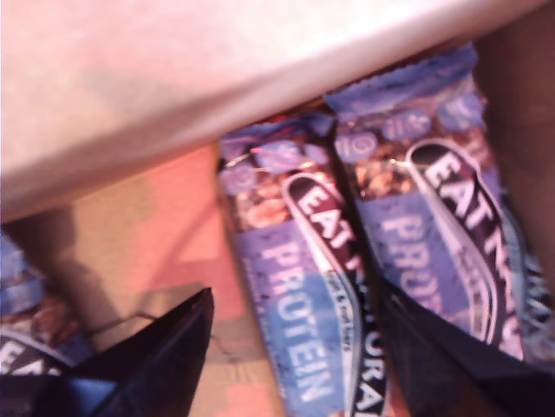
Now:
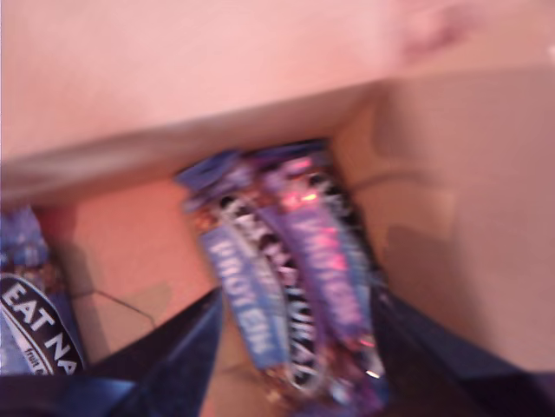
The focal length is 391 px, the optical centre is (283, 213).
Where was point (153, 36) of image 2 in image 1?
out of view
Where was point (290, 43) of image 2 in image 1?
out of view
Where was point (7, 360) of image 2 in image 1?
out of view
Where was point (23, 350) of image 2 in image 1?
out of view
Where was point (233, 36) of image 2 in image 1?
out of view
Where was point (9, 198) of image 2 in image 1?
out of view
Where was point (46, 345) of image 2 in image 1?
out of view
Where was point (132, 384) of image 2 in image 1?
on the gripper
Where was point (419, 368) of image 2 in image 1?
on the gripper
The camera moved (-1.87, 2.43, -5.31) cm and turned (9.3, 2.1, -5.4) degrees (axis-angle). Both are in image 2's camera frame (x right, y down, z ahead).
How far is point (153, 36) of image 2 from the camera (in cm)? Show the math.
In image 1: out of view, so can't triangulate
Depth by eye ≈ 9.5 cm
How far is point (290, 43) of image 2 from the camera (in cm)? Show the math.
In image 1: out of view, so can't triangulate
Depth by eye ≈ 10.5 cm
